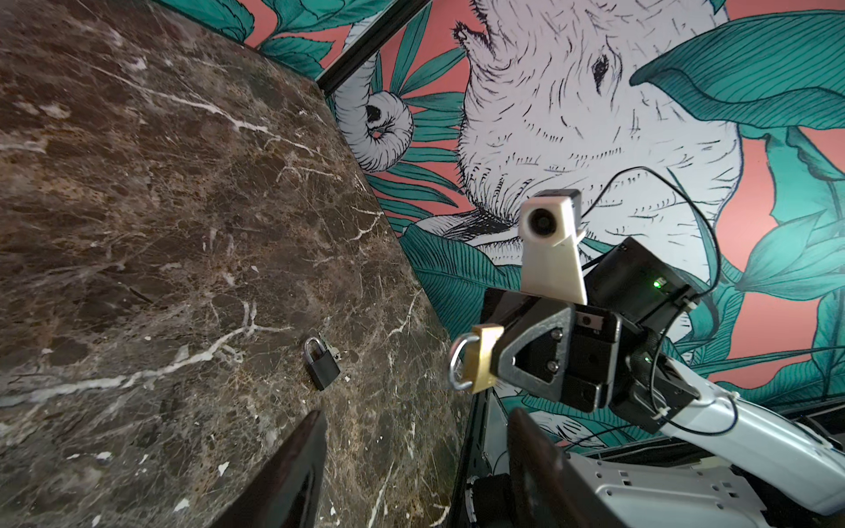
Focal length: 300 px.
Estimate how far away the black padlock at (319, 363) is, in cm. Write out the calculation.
Real size ≈ 5.1 cm
Edges: (306, 339), (330, 382)
Apparent size = √((330 - 306)² + (382 - 339)²) = 49 px
Distance = focal length × real size / apparent size = 300 × 5.1 / 49 = 31.2 cm
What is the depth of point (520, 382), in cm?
18.7
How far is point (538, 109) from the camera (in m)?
0.587
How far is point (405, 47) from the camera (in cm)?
64.4
